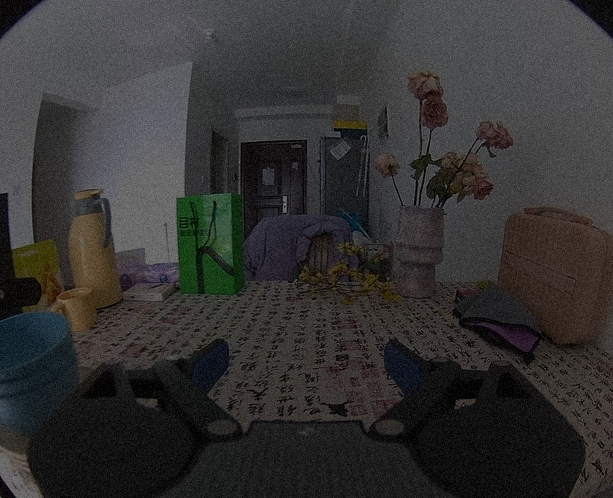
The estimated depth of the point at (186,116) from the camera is 2.60 m.
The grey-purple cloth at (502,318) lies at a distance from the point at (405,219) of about 0.37 m.
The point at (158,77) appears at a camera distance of 2.45 m.
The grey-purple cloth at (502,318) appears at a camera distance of 0.45 m.
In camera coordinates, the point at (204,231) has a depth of 0.75 m.
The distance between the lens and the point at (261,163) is 4.95 m.
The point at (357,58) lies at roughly 2.39 m from the camera.
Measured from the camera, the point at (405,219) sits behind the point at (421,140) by 0.13 m.
